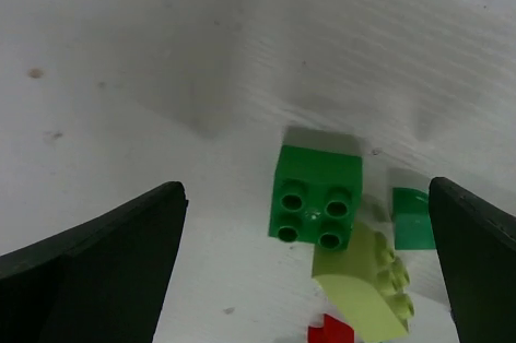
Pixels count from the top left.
Question: After mirroring the image left-to-right, would the thin green lego at column 410, row 203 sit to the right or left of the green brick at column 317, row 187?
a) left b) right
Answer: a

Question: If the gripper was sweeping leftward in the camera view to line up with the thin green lego at column 410, row 203 and stopped now, which describes its error, stopped short or overshot?
a) stopped short b) overshot
Answer: b

